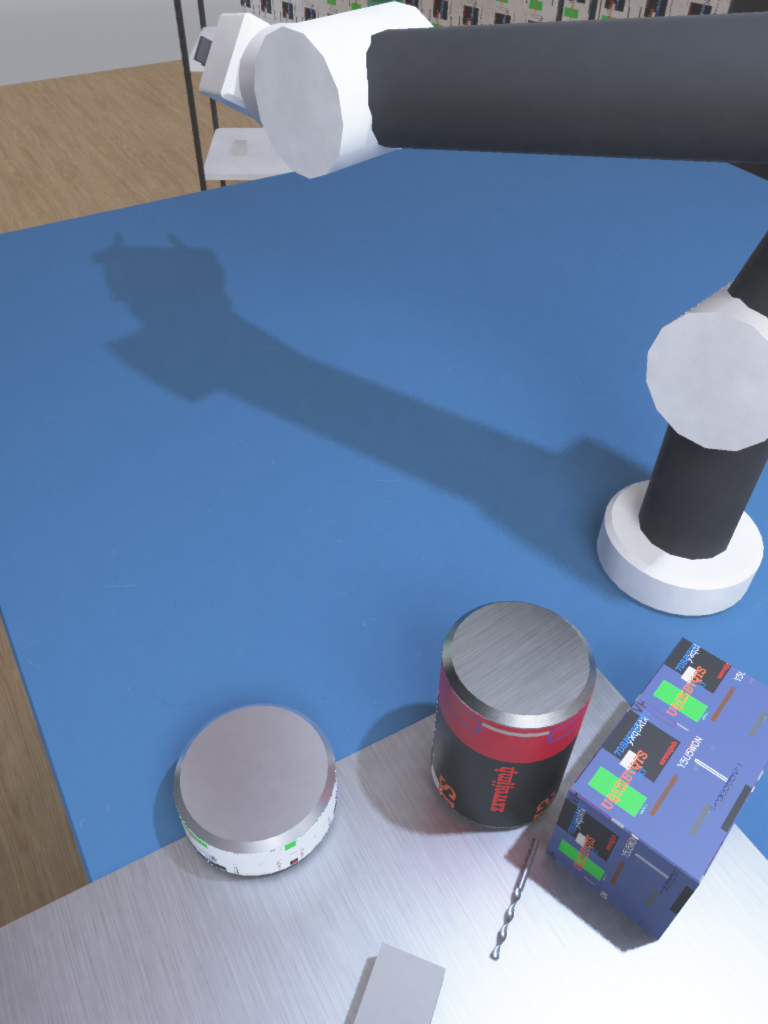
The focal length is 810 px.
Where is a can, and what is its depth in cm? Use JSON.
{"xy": [256, 788], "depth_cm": 41.5}
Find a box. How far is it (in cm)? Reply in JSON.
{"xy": [666, 787], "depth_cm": 37.9}
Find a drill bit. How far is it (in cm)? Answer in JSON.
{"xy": [516, 895], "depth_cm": 41.0}
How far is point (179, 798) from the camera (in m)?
0.41
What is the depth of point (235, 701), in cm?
49.4
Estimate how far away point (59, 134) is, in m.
3.42
